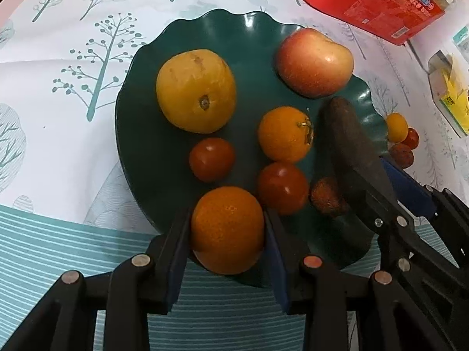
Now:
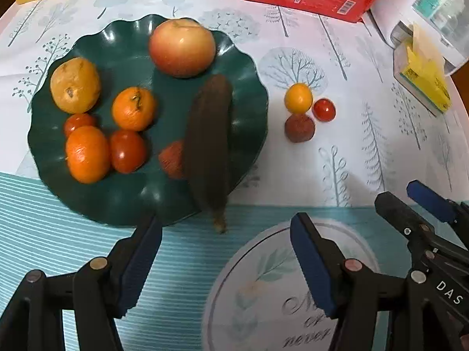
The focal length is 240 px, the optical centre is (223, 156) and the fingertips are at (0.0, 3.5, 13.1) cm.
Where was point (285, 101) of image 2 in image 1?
[387, 130]
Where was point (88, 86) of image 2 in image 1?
[231, 97]
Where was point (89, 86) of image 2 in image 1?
[231, 97]
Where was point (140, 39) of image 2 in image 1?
[252, 39]
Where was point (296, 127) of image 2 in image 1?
[402, 157]
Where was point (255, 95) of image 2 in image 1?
[377, 124]
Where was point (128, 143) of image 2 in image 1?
[289, 180]
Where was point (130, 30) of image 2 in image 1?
[236, 25]
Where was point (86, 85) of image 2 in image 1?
[230, 96]
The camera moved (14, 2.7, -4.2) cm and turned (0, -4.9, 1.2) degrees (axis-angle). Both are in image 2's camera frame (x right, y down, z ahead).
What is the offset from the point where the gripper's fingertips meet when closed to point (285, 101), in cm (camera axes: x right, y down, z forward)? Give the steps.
Match in image 1: (387, 130)
Lens distortion: too large to triangulate
Estimated depth ≈ 25.8 cm
Right of the camera ≈ 7.0 cm
Down from the camera ≈ -6.1 cm
Offset = (right, down, depth) − fingertips = (7.0, -6.1, 25.8) − (0.0, 3.5, 13.1) = (7.0, -9.6, 12.7) cm
If I closed now, would that point be between the fingertips? no
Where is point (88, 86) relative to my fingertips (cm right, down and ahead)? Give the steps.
Match in image 1: (231, 97)
Lens distortion: too large to triangulate
Estimated depth ≈ 19.0 cm
Right of the camera ≈ -12.4 cm
Down from the camera ≈ -6.5 cm
Offset = (right, down, depth) − fingertips = (-12.4, -6.5, 19.0) − (0.0, 3.5, 13.1) = (-12.4, -10.0, 5.9) cm
If I closed now, would that point be between the fingertips? no
